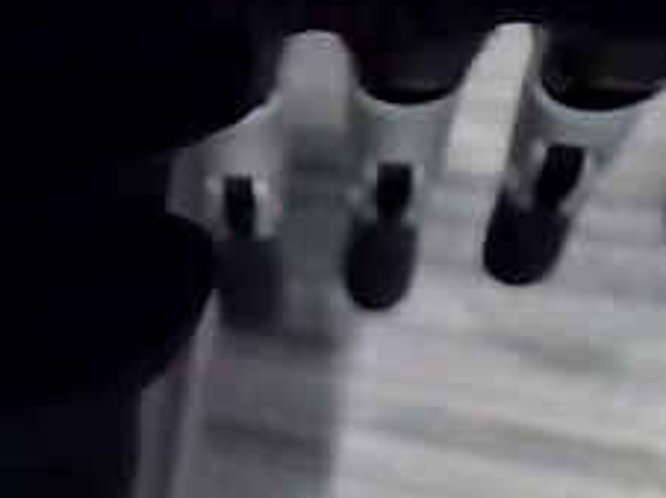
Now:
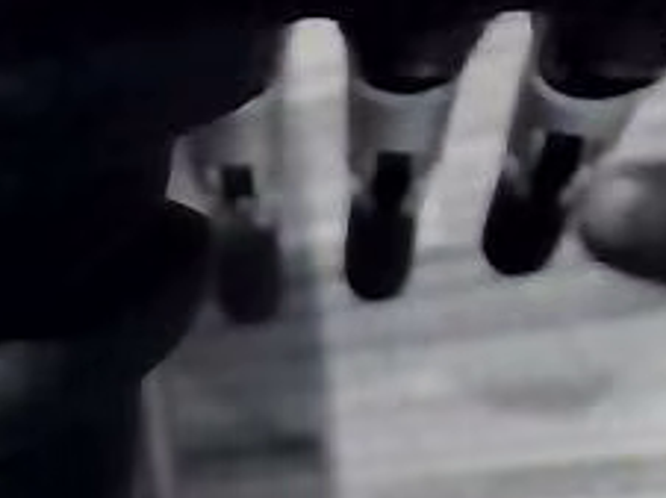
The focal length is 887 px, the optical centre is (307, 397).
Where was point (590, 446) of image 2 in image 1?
[604, 429]
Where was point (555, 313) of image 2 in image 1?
[612, 290]
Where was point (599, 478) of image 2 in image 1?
[602, 462]
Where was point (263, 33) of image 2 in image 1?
on the gripper
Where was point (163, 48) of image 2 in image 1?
on the gripper
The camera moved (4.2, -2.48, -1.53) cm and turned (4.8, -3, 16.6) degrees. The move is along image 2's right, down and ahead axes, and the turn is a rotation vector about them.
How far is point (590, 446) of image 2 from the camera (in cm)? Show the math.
Same point in image 1: (604, 429)
Lens distortion: small
Corrected for the turn = (604, 429) rotated by (-4.8, 3, -16.6) degrees = (664, 409)
Shift in x = 664 - 590 = 74 px
Pixels from centre = 664 - 307 = 357 px
Depth = (focal length · move right - pixels from centre · move ahead) / shift = (887 · 4.2 - 357 · (-1.53)) / 74 = (3725.4 - (-546.21)) / 74 = 4271.61 / 74 = 57.7 cm
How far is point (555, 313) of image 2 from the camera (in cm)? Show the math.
Same point in image 1: (612, 290)
Lens distortion: small
Corrected for the turn = (612, 290) rotated by (-4.8, 3, -16.6) degrees = (627, 273)
Shift in x = 627 - 555 = 72 px
Pixels from centre = 627 - 307 = 320 px
Depth = (focal length · move right - pixels from centre · move ahead) / shift = (887 · 4.2 - 320 · (-1.53)) / 72 = (3725.4 - (-489.6)) / 72 = 4215 / 72 = 58.5 cm
